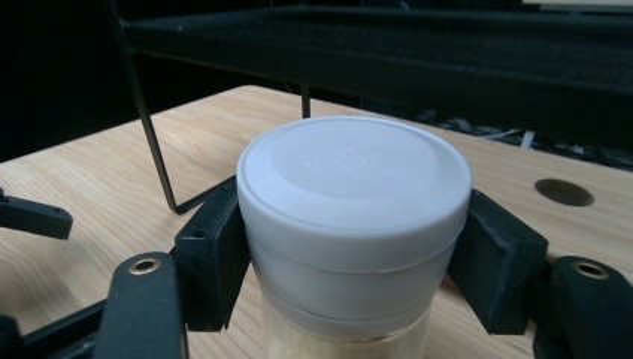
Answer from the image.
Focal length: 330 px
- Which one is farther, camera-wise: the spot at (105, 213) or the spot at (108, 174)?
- The spot at (108, 174).
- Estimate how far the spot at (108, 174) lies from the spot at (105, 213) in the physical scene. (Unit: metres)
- 0.049 m.
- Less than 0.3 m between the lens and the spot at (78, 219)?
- Yes.
